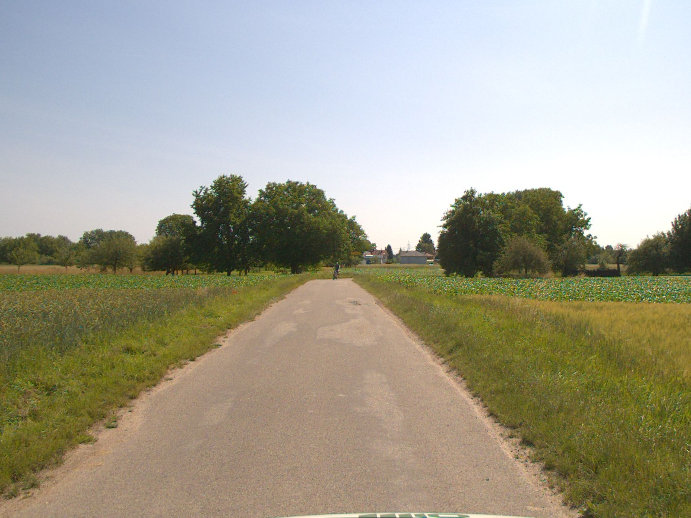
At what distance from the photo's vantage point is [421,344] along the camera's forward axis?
1239cm

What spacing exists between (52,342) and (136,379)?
254 centimetres

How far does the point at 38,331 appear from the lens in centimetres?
1112

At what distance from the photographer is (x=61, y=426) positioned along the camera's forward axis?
6.41m

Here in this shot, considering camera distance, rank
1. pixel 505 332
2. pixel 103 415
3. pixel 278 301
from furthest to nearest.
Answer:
pixel 278 301, pixel 505 332, pixel 103 415

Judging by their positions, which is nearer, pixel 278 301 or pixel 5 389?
pixel 5 389

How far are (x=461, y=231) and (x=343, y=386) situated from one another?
72216mm

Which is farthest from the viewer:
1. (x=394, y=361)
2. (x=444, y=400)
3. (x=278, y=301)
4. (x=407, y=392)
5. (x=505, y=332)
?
(x=278, y=301)

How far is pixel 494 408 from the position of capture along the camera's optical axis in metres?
7.09

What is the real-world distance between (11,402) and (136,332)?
572 centimetres

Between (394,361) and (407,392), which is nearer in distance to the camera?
(407,392)

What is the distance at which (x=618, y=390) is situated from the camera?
6.72 m

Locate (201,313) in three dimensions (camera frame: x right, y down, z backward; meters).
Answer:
(-3.73, 1.35, -18.33)

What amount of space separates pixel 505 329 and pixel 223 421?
607 cm

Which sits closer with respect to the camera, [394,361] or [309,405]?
[309,405]

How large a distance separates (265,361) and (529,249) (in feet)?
215

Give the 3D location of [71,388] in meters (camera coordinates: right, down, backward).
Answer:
(-3.15, 1.42, -8.20)

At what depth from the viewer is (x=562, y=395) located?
6596 mm

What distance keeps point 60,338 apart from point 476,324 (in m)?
7.02

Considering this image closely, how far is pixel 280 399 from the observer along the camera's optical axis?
7.75 m

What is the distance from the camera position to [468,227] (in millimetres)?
79376

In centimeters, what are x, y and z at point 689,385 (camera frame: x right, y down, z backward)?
(337, 118, -670)

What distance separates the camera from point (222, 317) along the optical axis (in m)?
17.2
